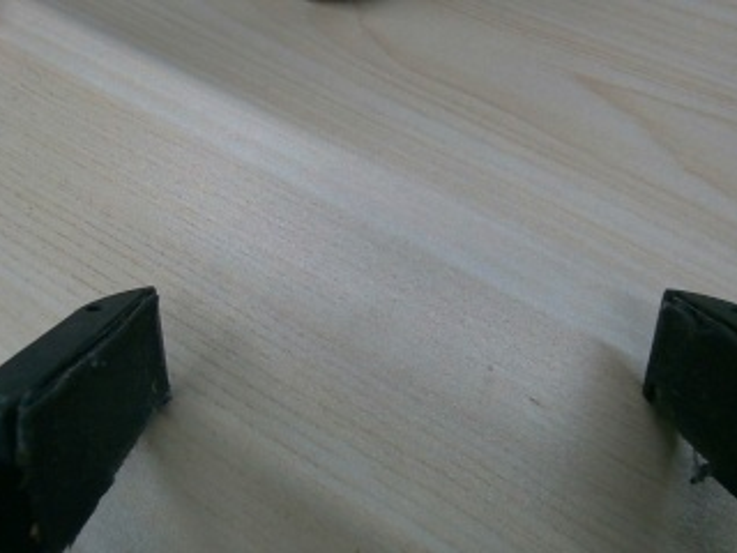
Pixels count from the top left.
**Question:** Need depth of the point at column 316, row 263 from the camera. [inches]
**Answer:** about 4.3 inches

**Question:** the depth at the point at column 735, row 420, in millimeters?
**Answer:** about 69 millimeters

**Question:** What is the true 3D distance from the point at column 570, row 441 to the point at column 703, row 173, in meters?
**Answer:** about 0.077 meters

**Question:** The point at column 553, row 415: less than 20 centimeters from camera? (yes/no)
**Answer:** yes

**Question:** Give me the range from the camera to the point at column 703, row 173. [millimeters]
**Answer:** about 123 millimeters

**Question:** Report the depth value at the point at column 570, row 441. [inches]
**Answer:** about 3.7 inches

